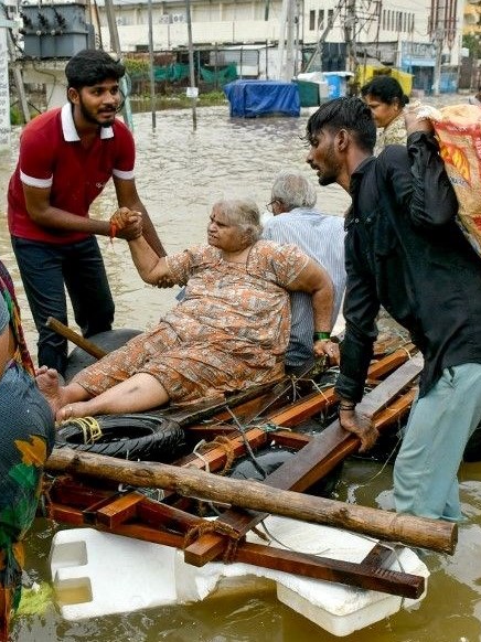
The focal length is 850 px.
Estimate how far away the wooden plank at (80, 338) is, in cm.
467.2
